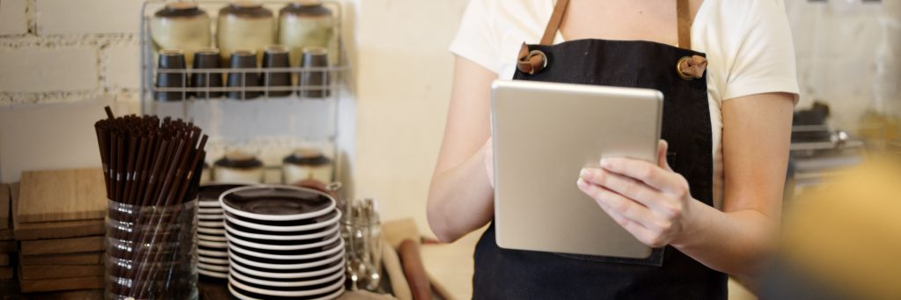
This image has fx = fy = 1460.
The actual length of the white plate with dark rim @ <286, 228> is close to fifteen centimetres.
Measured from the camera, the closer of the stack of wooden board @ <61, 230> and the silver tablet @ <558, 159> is the silver tablet.
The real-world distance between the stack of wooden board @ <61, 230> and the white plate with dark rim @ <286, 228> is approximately twenty-nine centimetres.
